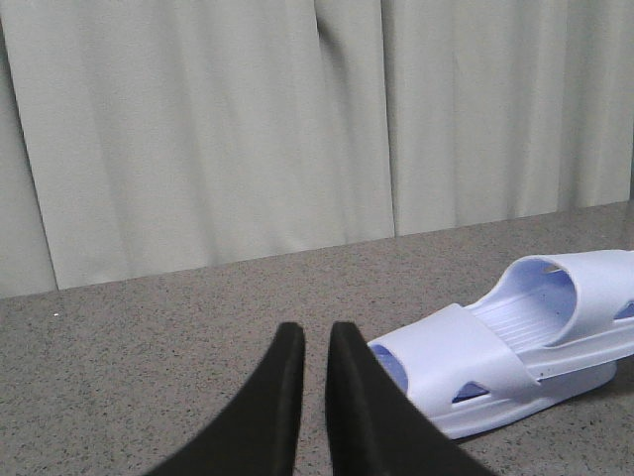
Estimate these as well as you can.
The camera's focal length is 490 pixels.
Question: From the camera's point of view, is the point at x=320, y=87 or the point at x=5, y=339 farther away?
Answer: point at x=320, y=87

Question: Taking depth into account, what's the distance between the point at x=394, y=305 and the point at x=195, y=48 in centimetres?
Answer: 36.0

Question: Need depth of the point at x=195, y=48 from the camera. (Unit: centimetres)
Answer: 55.3

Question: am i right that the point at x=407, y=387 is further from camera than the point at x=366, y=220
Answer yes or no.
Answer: No.

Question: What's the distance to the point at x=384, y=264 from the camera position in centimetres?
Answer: 60.8

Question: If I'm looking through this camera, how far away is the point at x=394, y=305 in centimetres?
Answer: 51.6

